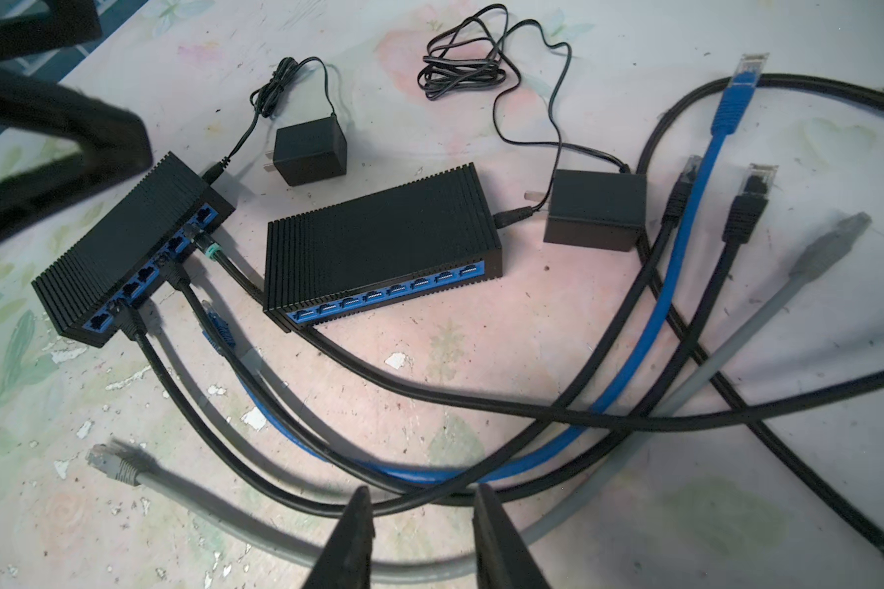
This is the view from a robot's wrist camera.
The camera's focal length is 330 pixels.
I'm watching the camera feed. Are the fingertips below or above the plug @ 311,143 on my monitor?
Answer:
below
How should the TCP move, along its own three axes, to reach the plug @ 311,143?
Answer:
left 75 millimeters, then up 80 millimeters, then forward 215 millimeters
